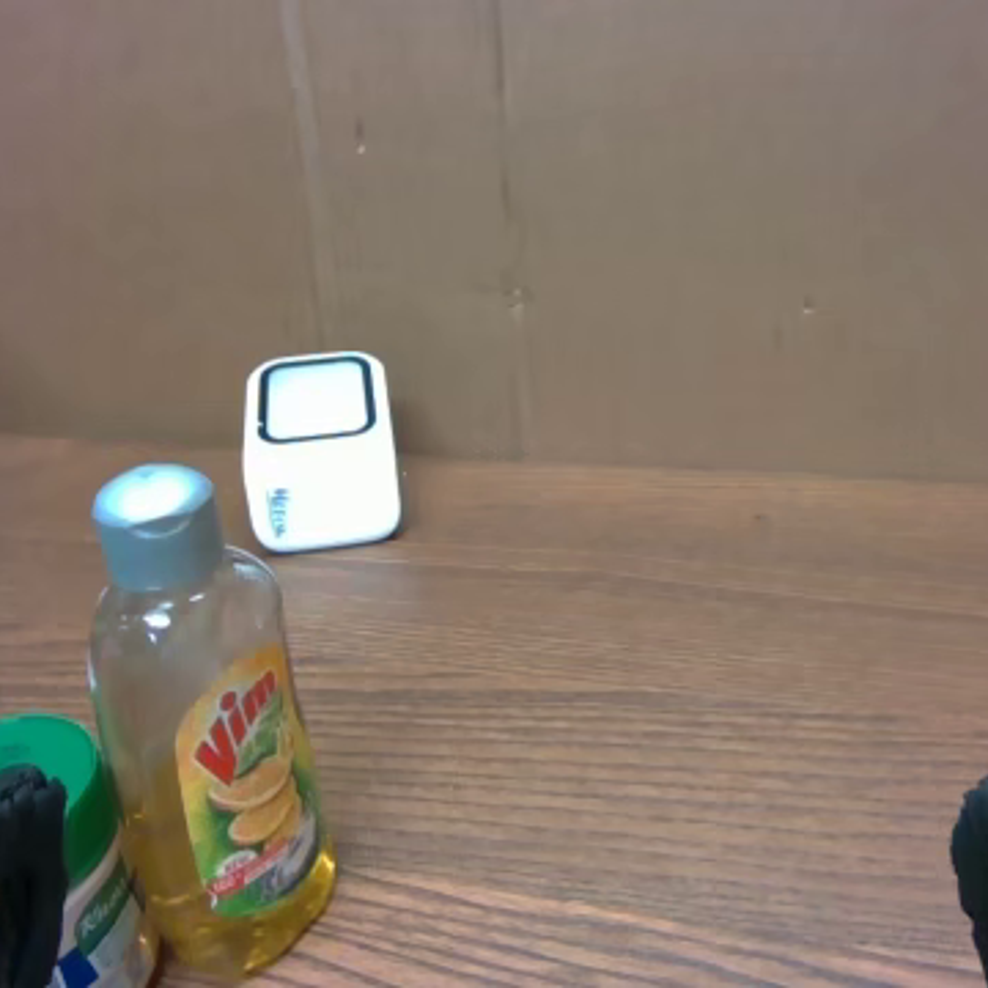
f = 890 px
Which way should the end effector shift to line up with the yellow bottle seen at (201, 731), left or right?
Left, judging by the image.
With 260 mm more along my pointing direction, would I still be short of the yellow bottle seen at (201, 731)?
No
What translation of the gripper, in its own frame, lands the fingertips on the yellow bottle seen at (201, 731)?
Shift 93 mm left, 93 mm down and 125 mm forward.
